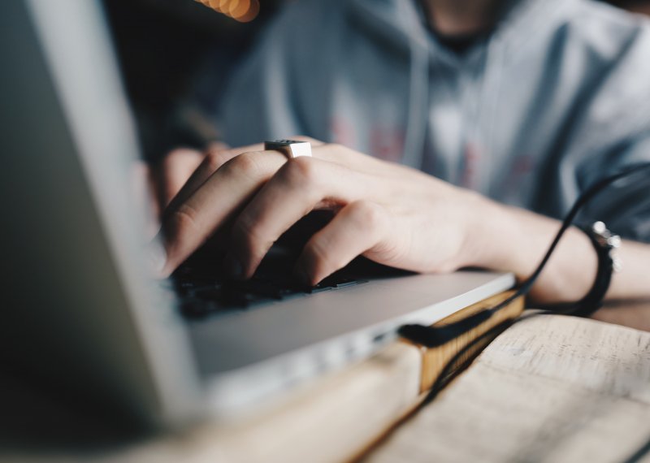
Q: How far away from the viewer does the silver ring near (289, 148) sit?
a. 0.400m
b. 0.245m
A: b. 0.245m
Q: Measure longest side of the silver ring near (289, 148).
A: 0.022m
